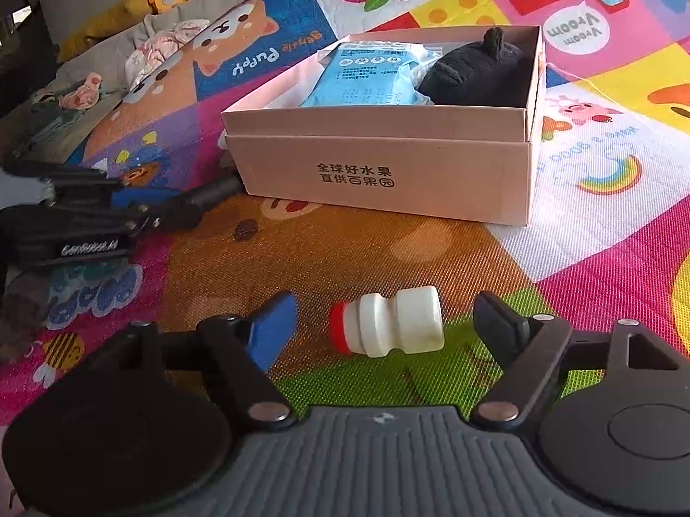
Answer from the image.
Which wording, farther from or closer to, turns 'the small white bottle @ (371, 325) is ___ the lens than the black plush toy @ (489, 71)' into a correct statement? closer to
Which side of the photo, bottom or top, should a crop start from so that the small white bottle @ (371, 325) disappears before the black plush toy? bottom
If the small white bottle @ (371, 325) and the light-blue packet @ (365, 73) swapped places, would the small white bottle @ (371, 325) look smaller to the camera afterward? yes
To separate the light-blue packet @ (365, 73) from the black plush toy by inserting the gripper between them, on which side of the black plush toy does it enter in the image, left or right? left
In the horizontal range covered by the light-blue packet @ (365, 73) and the black plush toy, is the light-blue packet @ (365, 73) at the left or right end? left
